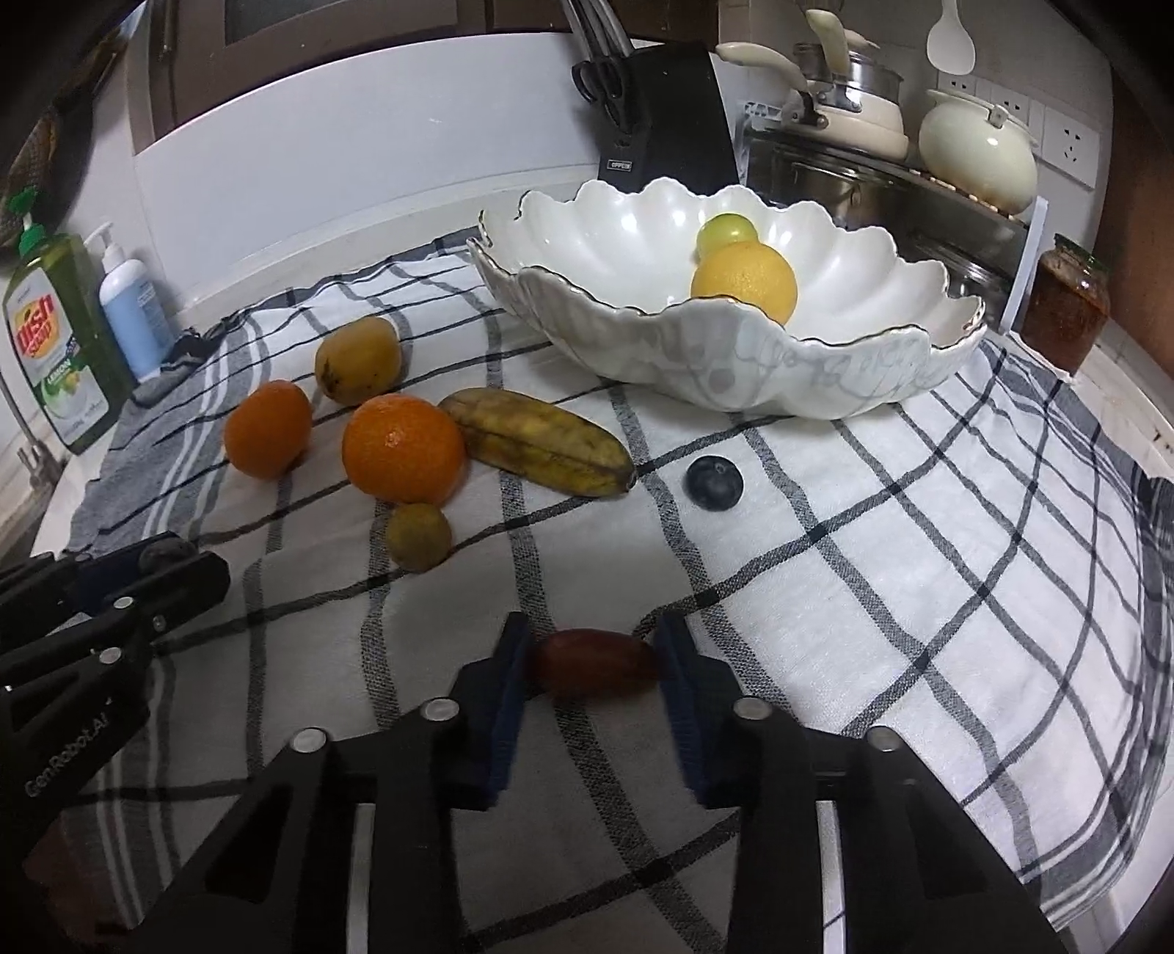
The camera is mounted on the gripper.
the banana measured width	28mm
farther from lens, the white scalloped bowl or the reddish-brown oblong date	The white scalloped bowl
